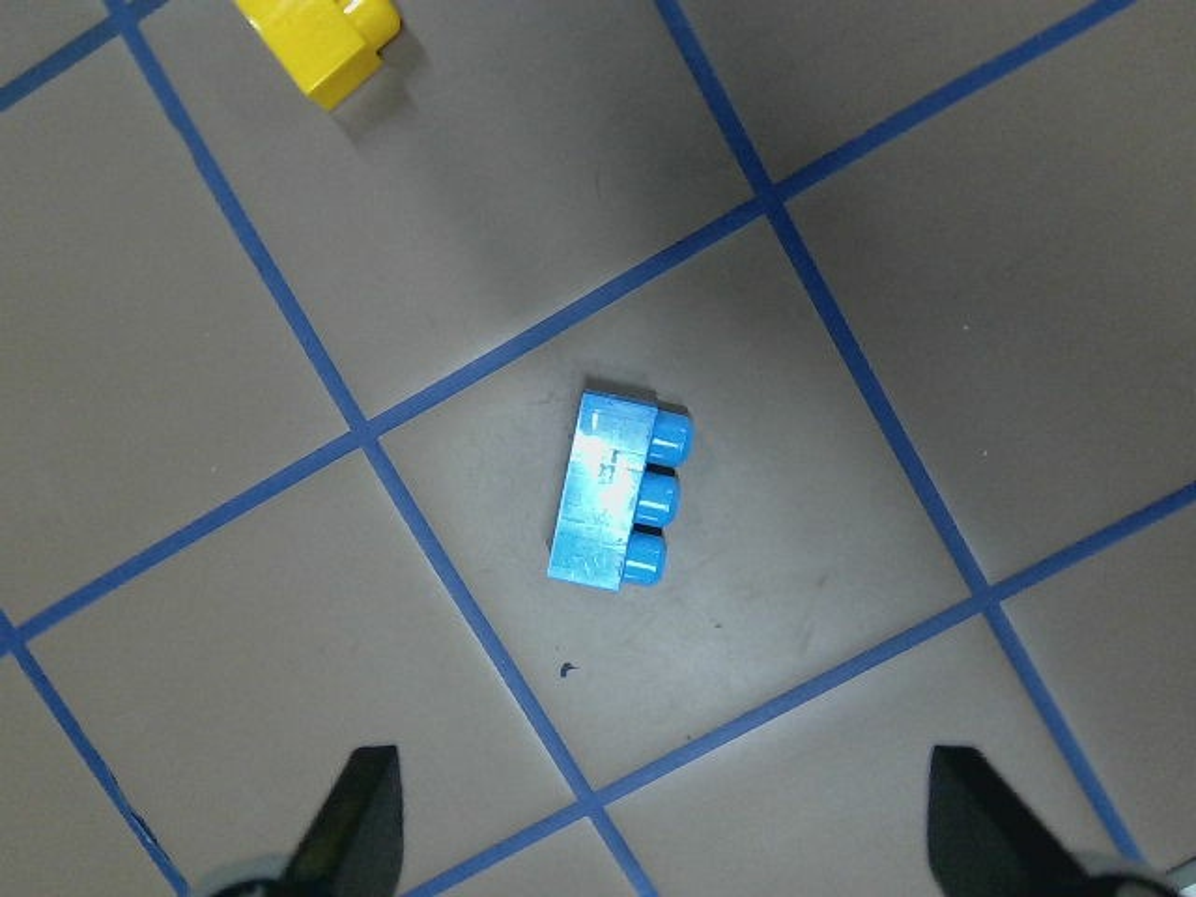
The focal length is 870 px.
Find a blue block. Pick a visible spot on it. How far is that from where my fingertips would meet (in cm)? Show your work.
Where the fingertips would meet: pixel (670, 762), depth ≈ 16.0 cm
Blue block: pixel (621, 438), depth ≈ 42.0 cm
Ahead = object depth - fingertip depth = 42.0 - 16.0 = 26.0 cm
Right of the fingertips ≈ -0.4 cm
Down from the fingertips ≈ -6.4 cm
Straight-line distance = sqrt(ahead^2 + right^2 + down^2) = sqrt(26.0^2 + (-0.4)^2 + (-6.4)^2) = 26.8 cm
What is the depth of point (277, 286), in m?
0.448
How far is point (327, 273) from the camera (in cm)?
44.6
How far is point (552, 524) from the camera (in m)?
0.460
